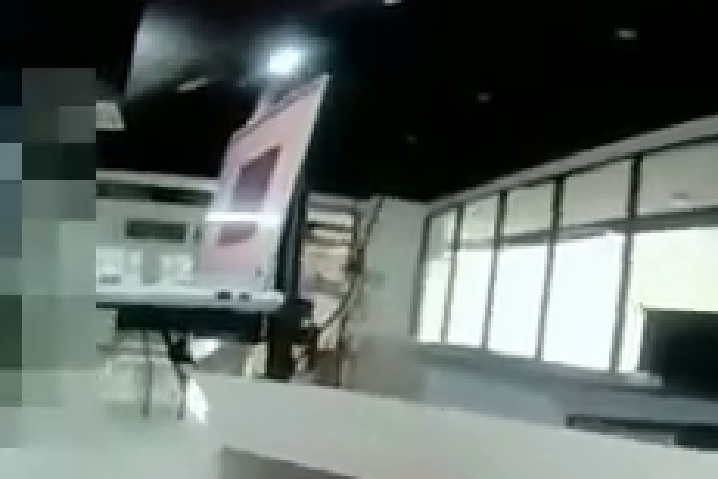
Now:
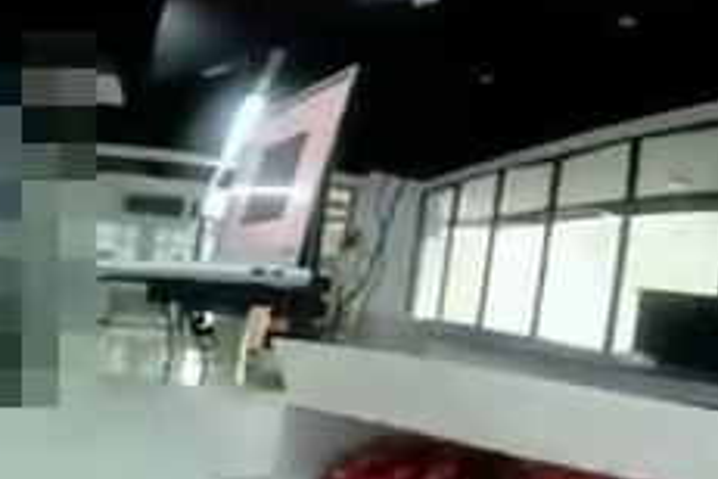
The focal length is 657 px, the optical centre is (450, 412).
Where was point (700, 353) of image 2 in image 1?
[707, 371]
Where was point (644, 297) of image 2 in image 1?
[650, 315]
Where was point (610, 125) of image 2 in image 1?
[612, 142]
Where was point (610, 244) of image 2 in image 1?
[614, 262]
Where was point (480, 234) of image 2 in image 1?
[483, 256]
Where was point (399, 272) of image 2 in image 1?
[402, 296]
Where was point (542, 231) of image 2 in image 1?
[545, 252]
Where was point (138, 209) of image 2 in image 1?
[141, 235]
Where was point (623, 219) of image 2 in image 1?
[625, 237]
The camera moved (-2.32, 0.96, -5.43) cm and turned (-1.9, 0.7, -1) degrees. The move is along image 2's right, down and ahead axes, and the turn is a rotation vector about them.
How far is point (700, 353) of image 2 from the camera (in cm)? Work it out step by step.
In image 1: (707, 371)
Lens distortion: too large to triangulate
Depth ≈ 315.4 cm
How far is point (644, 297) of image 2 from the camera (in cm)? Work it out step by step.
In image 1: (650, 315)
Lens distortion: too large to triangulate
Depth ≈ 358.9 cm
